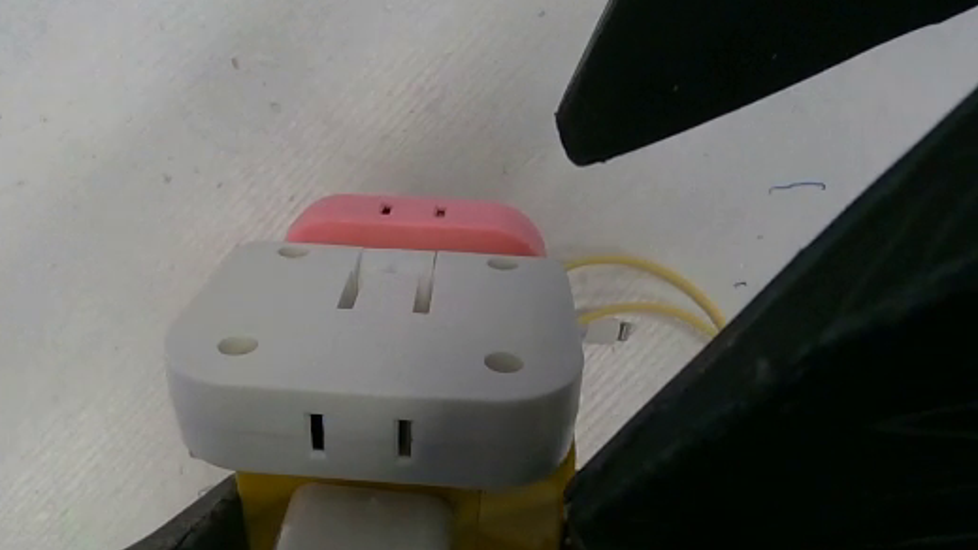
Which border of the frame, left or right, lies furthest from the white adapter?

right

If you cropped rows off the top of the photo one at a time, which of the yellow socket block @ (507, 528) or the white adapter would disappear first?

the white adapter

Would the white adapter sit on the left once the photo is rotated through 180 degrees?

no

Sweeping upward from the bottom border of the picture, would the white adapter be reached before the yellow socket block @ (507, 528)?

no

